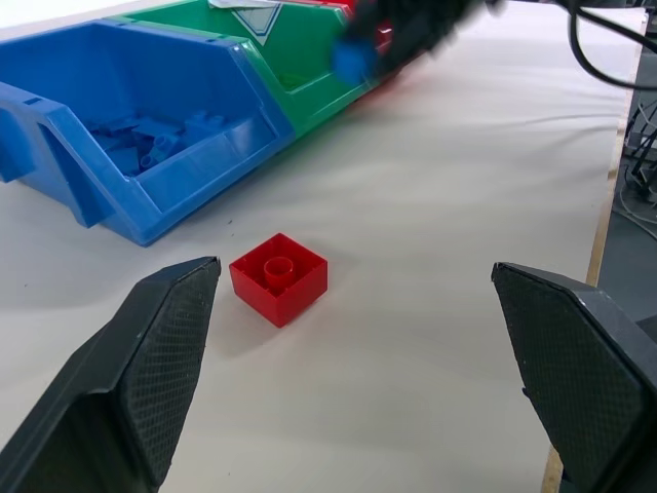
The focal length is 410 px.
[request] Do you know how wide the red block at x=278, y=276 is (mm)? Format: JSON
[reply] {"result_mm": 36}
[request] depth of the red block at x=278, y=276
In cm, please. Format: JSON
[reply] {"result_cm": 17}
